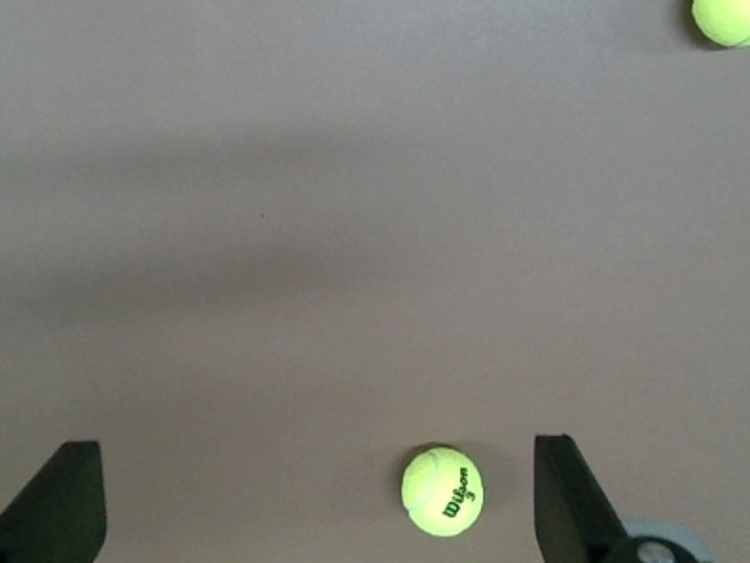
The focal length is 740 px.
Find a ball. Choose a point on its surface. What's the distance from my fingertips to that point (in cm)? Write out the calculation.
Where the fingertips would meet: pixel (319, 448), depth ≈ 16.4 cm
Ball: pixel (442, 491), depth ≈ 59.5 cm
Forward = object depth - fingertip depth = 59.5 - 16.4 = 43.1 cm
Right of the fingertips ≈ 7.1 cm
Down from the fingertips ≈ 19.3 cm
Total distance = √(forward² + right² + down²) = √(43.1² + 7.1² + 19.3²) = 47.8 cm
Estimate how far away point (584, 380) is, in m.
0.634
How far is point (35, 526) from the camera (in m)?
0.119
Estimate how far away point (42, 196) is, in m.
0.605
